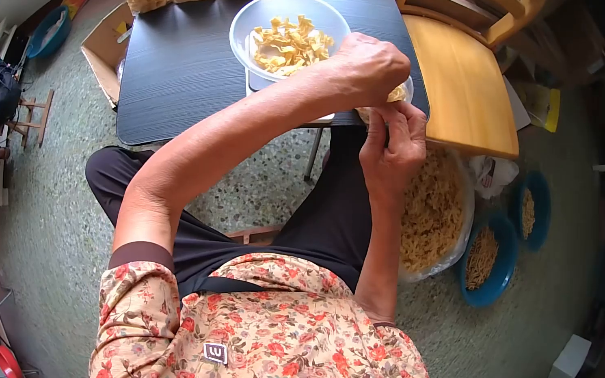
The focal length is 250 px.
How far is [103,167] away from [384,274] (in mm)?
538

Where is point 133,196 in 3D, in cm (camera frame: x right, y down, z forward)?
(-16.7, 0.6, 20.9)

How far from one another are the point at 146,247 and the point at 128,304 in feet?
0.17

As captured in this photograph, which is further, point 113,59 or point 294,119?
point 113,59

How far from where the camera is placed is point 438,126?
0.51 metres

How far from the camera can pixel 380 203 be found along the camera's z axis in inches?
12.00

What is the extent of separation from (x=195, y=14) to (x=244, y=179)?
596 millimetres

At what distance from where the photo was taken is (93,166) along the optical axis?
368 millimetres

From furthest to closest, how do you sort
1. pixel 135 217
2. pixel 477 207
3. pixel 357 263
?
pixel 477 207
pixel 357 263
pixel 135 217

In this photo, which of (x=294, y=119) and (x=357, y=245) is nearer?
(x=294, y=119)

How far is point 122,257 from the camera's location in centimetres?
15.8

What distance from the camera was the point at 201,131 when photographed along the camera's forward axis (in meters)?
0.22

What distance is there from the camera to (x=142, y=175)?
218 mm

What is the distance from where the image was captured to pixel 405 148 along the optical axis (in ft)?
0.83

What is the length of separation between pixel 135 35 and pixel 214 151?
450mm

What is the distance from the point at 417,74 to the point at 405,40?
87 mm

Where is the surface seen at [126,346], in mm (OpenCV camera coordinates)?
(-121, 110, 116)

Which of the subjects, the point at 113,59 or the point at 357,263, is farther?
the point at 113,59

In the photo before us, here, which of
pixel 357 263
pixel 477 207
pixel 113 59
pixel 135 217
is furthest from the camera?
pixel 477 207

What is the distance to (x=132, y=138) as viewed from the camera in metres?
0.37

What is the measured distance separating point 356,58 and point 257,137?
0.12 m

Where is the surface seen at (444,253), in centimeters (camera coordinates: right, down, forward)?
(51.8, 21.8, 77.3)

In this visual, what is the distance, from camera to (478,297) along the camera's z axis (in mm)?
1002
